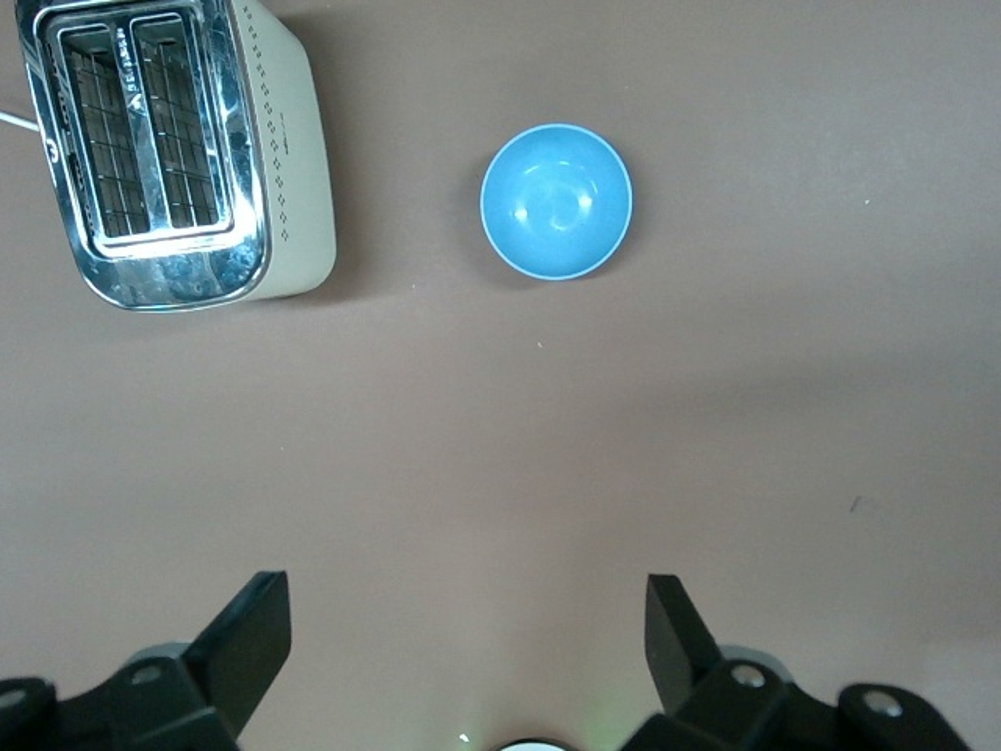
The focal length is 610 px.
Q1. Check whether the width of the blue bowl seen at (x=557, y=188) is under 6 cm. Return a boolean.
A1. False

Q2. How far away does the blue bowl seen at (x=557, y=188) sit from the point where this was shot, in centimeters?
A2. 57.0 cm.

